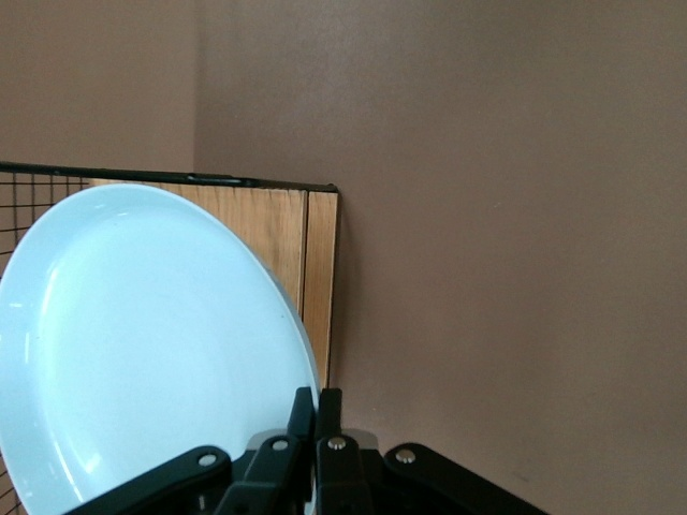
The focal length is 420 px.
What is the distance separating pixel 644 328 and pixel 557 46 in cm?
28.5

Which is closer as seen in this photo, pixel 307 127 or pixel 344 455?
pixel 344 455

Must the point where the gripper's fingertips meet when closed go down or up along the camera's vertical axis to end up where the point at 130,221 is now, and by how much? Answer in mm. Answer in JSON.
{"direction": "up", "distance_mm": 76}

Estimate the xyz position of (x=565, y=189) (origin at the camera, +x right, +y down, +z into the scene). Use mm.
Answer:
(210, -67, 396)

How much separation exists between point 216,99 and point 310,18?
0.122 metres

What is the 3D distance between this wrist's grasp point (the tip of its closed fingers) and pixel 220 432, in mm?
48

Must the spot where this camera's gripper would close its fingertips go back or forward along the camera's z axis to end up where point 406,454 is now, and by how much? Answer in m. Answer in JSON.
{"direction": "back", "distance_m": 0.055}

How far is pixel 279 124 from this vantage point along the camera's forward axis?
41.9 cm

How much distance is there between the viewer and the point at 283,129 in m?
0.419

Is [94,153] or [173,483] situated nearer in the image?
[173,483]

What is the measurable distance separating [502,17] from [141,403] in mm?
419

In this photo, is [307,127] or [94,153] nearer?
[307,127]

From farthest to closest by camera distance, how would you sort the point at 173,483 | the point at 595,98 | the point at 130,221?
the point at 595,98, the point at 130,221, the point at 173,483

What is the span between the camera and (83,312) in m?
0.194

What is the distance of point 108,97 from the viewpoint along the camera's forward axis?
17.15 inches

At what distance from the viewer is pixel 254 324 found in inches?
6.64

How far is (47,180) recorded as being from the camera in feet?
1.503

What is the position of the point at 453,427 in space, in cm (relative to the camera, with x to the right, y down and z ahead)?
(11.5, 18.0, 44.3)

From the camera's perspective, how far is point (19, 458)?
189 mm

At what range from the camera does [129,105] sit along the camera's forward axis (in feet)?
1.425

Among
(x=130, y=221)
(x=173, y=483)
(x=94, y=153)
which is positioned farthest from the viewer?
(x=94, y=153)

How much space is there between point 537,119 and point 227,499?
0.408 meters

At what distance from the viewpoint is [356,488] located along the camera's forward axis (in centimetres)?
9.1

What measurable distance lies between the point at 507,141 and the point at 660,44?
0.150 meters

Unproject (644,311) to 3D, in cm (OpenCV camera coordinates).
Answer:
(29.4, 5.2, 40.6)

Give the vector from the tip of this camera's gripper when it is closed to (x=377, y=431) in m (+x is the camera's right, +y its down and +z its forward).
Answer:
(0.045, 0.129, 0.290)

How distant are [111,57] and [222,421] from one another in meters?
0.423
